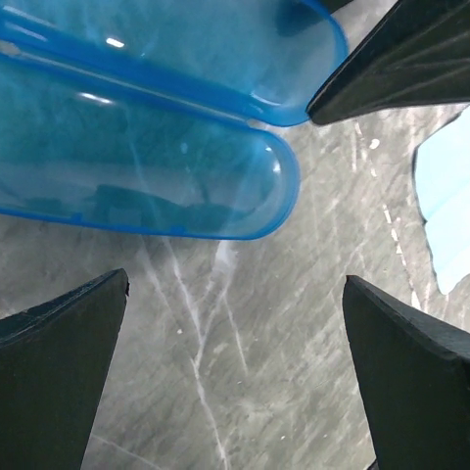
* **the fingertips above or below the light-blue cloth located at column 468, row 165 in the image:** below
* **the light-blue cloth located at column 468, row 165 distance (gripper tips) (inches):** 10
